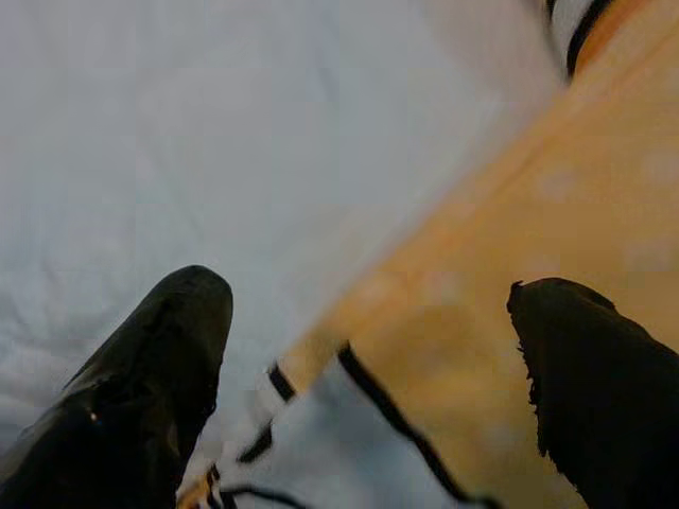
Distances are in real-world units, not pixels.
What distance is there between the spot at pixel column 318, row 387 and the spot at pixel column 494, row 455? about 58 millimeters
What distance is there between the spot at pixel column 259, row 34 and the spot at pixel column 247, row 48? about 9 millimeters
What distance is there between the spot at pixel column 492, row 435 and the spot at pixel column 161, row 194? about 162 millimeters
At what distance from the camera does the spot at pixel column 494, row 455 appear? about 129 millimeters
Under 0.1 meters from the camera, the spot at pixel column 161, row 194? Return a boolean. false
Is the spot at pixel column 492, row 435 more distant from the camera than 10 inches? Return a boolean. false
